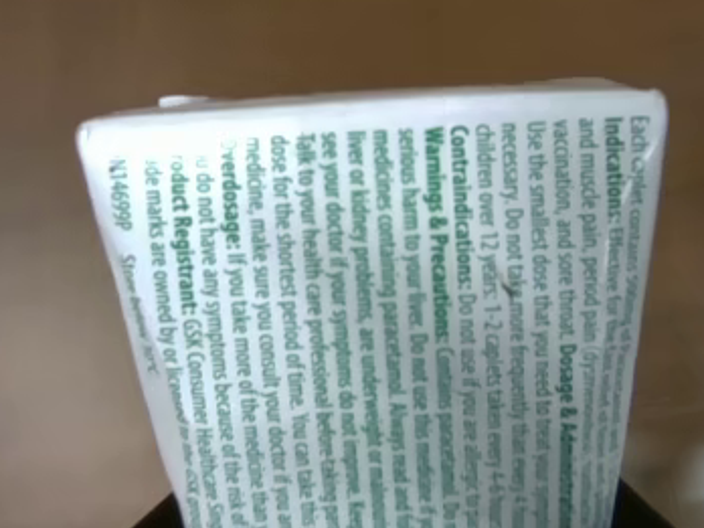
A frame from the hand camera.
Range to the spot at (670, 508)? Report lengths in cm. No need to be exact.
The spot at (670, 508) sits about 28 centimeters away.
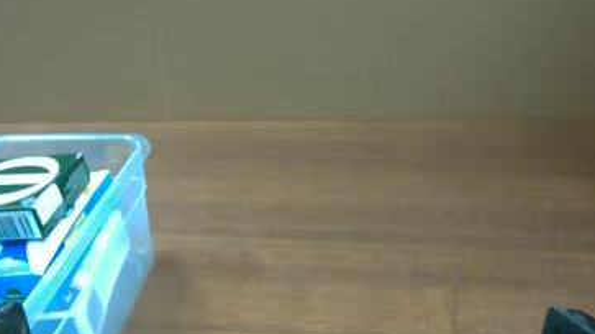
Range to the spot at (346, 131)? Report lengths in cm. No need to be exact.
The spot at (346, 131) sits about 60 centimeters away.
